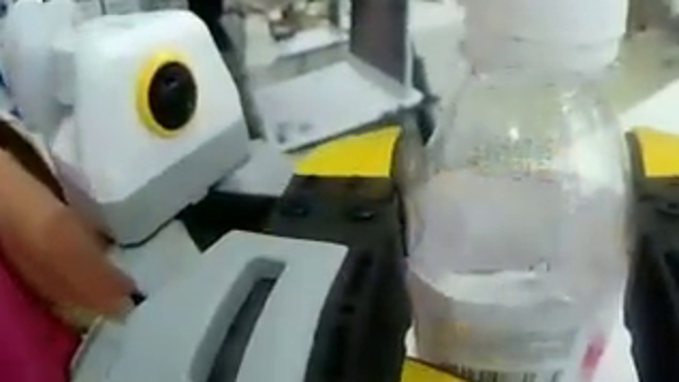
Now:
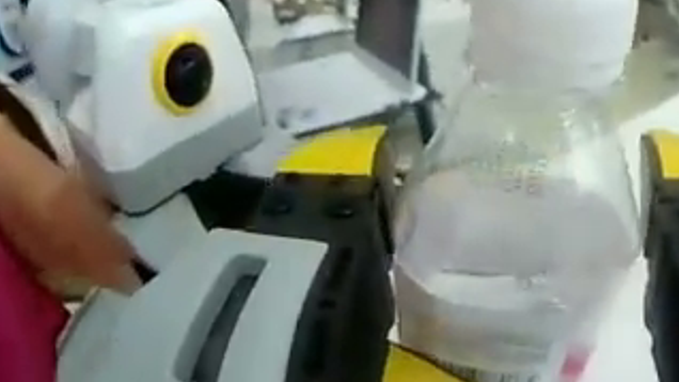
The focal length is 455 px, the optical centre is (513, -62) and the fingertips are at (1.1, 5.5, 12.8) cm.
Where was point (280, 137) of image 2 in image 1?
[272, 153]
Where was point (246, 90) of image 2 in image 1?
[231, 108]
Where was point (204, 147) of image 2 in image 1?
[193, 169]
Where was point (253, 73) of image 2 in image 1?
[240, 90]
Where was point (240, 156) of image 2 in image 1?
[232, 175]
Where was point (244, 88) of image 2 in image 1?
[229, 106]
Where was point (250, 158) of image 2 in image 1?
[243, 176]
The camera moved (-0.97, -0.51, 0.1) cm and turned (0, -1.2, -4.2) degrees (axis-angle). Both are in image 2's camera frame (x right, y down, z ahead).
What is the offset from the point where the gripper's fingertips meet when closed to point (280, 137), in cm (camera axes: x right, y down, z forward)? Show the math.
Same point in image 1: (272, 153)
Lens distortion: too large to triangulate
Estimated depth ≈ 15.7 cm
Right of the camera ≈ -9.6 cm
Down from the camera ≈ 8.2 cm
Offset = (right, down, depth) - fingertips = (-9.6, 8.2, 15.7) - (1.1, 5.5, 12.8) = (-10.7, 2.7, 2.9) cm
Between the fingers? no
